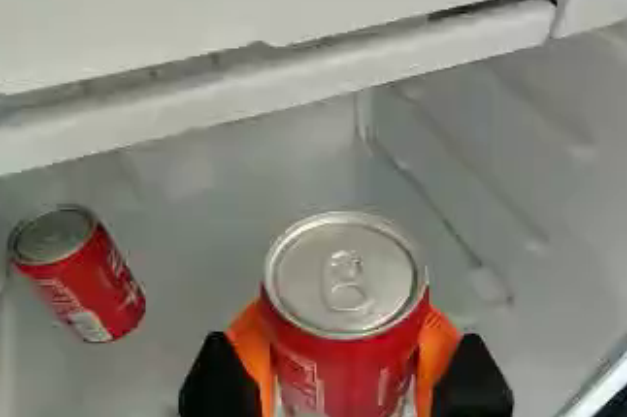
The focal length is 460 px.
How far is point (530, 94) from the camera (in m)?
0.294
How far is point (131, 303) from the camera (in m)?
0.356
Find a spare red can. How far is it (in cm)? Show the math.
Position in the image: (80, 278)
Edges: (33, 218), (131, 329)
Apparent size = sqrt((131 - 33)**2 + (329 - 218)**2) = 148 px
Real size ~ 10.5 cm
Depth = focal length * real size / apparent size = 460 * 10.5 / 148 = 32.6 cm
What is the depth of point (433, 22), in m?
0.186
